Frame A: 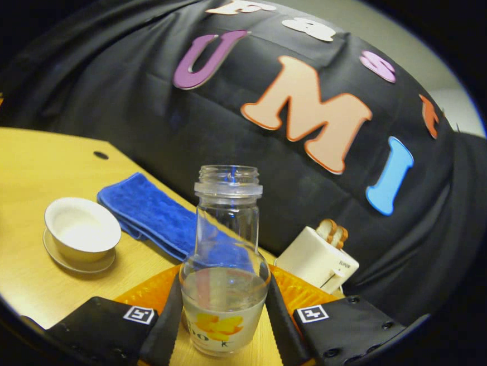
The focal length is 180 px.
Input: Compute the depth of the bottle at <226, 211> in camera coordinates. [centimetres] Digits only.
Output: 9.4
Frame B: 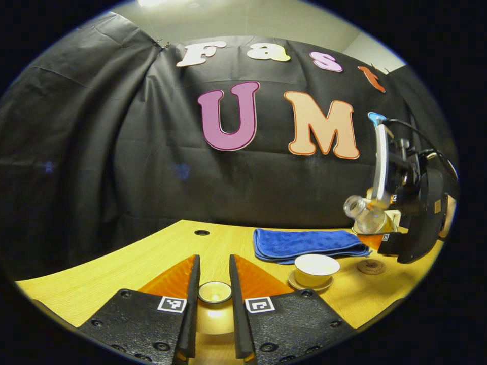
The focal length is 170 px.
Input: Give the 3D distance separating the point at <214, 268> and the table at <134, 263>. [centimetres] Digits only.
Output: 16.8
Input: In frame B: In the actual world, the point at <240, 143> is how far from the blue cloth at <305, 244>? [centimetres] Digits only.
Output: 44.3
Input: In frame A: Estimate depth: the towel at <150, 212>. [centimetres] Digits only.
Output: 31.6
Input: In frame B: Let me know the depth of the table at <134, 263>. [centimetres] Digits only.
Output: 23.6
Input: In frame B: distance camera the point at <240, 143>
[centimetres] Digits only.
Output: 59.1
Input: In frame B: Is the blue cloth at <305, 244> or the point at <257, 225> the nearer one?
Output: blue cloth at <305, 244>
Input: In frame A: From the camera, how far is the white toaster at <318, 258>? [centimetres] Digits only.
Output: 31.7
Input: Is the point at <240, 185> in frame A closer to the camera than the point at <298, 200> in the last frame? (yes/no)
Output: yes
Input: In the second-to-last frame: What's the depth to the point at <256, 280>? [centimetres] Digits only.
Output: 9.5
